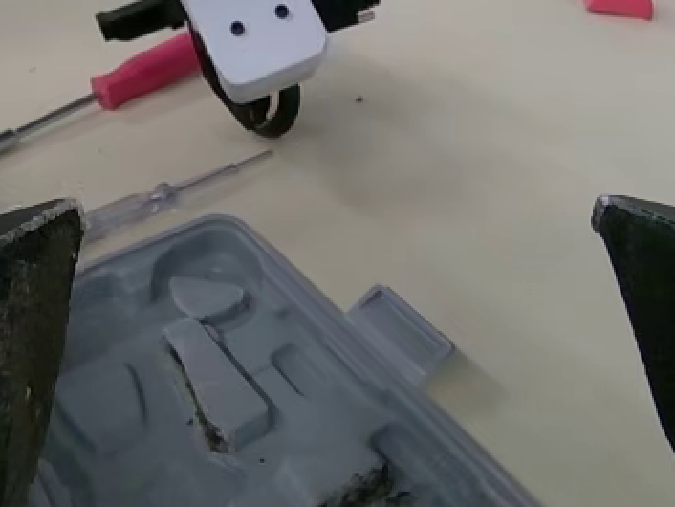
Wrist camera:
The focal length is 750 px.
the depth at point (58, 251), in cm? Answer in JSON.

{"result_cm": 8.8}

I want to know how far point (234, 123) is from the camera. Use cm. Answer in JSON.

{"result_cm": 40.0}

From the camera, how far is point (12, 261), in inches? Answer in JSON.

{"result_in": 2.9}

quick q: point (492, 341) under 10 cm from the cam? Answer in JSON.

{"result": false}

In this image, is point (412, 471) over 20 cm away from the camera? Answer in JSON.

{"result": true}

